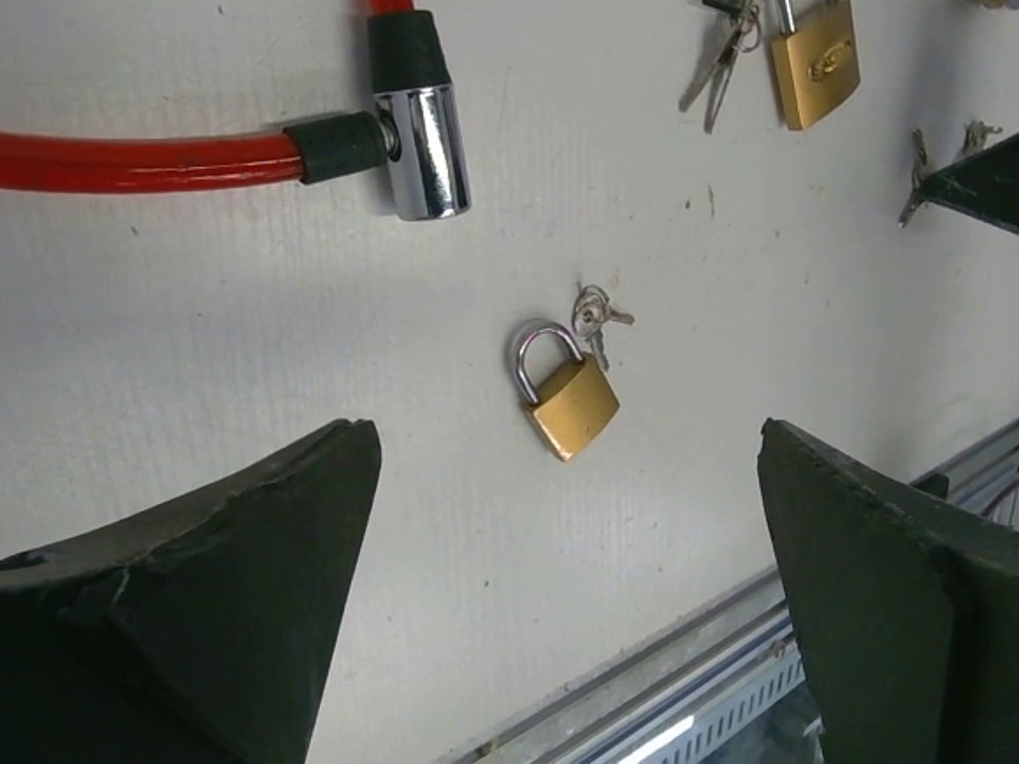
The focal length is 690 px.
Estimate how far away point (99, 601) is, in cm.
6.3
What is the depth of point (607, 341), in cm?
30.4
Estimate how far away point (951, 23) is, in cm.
42.1
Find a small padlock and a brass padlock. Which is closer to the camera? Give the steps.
Small padlock: pixel (814, 51), depth ≈ 32.3 cm
Brass padlock: pixel (571, 408), depth ≈ 28.4 cm
Depths: 28.4 < 32.3
Closer to the camera: brass padlock
